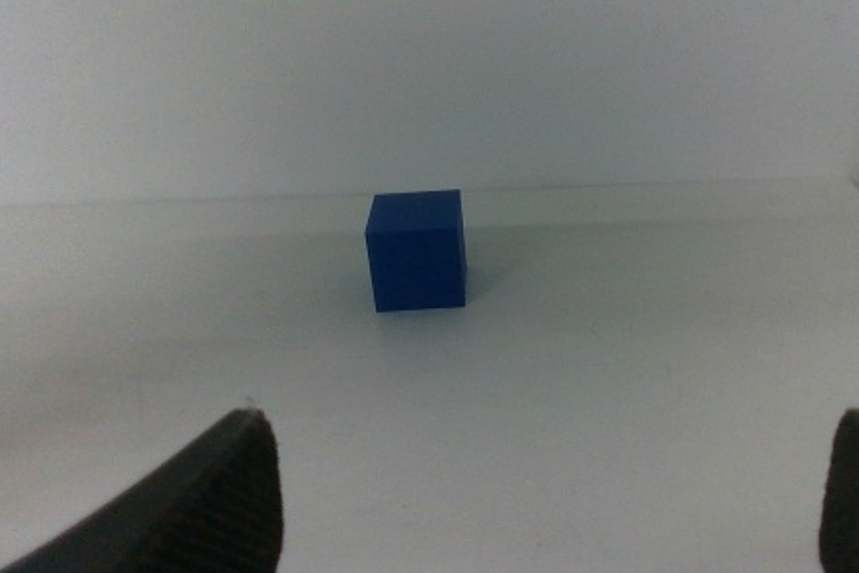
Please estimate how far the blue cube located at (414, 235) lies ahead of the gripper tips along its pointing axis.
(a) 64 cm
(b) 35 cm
b
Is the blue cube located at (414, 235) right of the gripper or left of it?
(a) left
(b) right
a
